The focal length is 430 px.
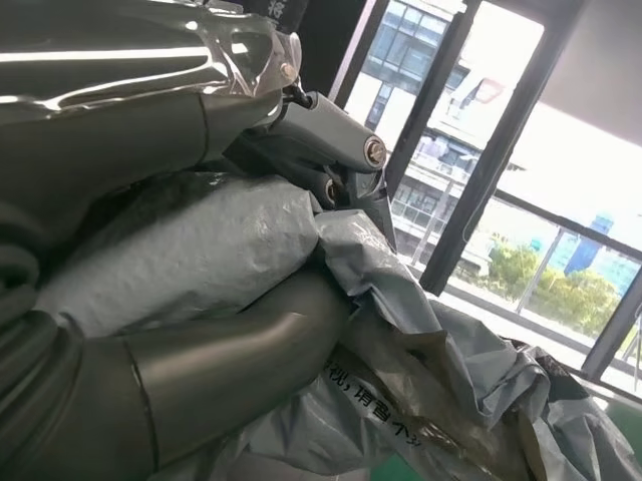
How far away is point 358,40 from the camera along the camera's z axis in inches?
15.18

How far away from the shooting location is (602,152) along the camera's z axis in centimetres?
229.0

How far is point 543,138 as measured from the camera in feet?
7.81

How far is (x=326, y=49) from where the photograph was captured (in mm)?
386

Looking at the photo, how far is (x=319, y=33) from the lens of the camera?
1.260 ft
